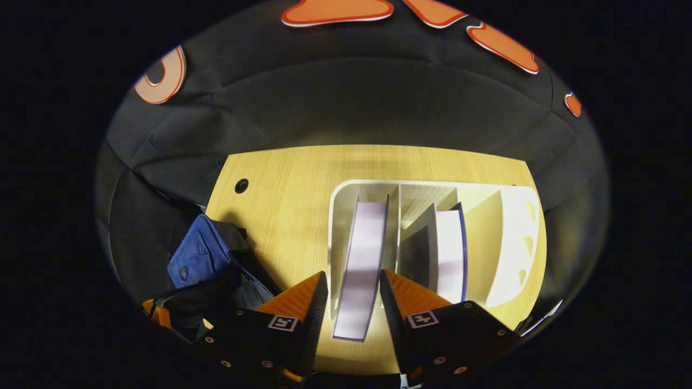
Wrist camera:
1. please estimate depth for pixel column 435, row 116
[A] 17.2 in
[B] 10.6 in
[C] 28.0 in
[B]
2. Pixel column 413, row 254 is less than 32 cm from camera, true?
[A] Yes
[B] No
[A]
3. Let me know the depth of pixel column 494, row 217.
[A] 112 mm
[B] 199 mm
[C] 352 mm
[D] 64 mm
[B]
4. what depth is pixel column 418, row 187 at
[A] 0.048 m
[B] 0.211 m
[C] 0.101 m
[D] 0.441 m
[B]
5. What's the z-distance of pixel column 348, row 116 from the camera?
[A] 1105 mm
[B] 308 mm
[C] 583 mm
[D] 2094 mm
[B]
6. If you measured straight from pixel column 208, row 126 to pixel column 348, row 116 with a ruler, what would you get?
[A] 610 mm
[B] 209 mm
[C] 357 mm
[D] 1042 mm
[C]
